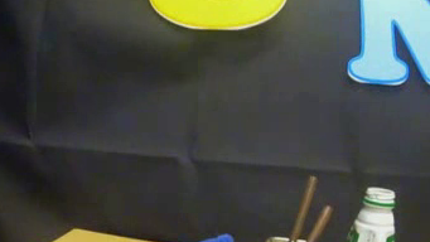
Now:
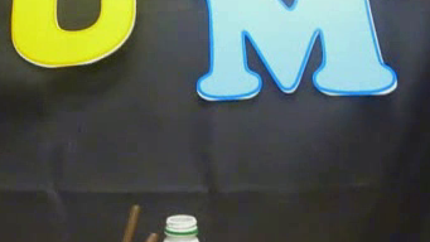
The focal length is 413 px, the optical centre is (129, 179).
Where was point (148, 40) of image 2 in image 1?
[293, 17]
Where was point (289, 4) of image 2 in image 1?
out of view
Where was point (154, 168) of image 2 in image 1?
[297, 144]
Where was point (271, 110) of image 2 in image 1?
[414, 99]
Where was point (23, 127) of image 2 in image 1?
[158, 90]
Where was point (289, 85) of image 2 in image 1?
out of view
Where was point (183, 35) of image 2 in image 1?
[330, 17]
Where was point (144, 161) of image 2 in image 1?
[291, 136]
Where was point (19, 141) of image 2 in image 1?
[152, 104]
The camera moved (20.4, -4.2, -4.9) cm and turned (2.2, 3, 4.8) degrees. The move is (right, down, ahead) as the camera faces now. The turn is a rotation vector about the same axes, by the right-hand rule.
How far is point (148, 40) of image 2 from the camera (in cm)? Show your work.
Match in image 1: (293, 17)
Lens distortion: too large to triangulate
Estimated depth ≈ 69.1 cm
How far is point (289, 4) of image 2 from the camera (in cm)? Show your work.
Match in image 1: out of view, so can't triangulate
Estimated depth ≈ 60.3 cm
